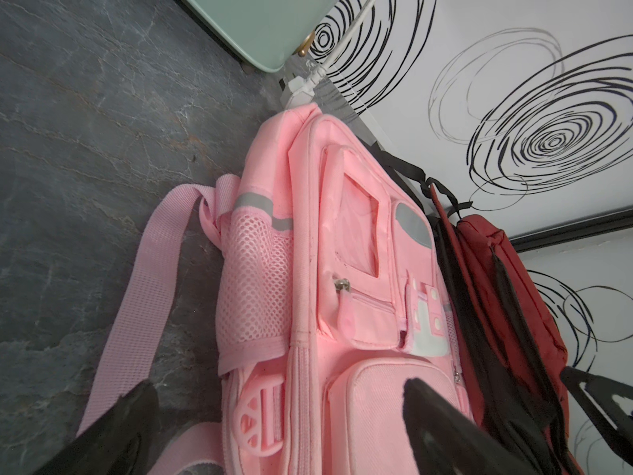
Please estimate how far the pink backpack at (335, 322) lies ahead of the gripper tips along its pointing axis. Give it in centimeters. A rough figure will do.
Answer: About 7 centimeters, forward only.
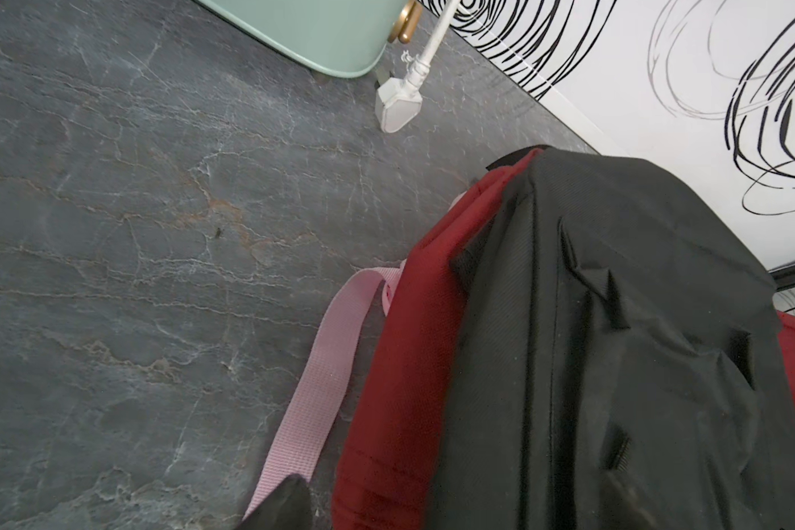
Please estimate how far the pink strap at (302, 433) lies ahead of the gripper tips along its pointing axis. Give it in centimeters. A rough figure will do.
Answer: About 7 centimeters, forward only.
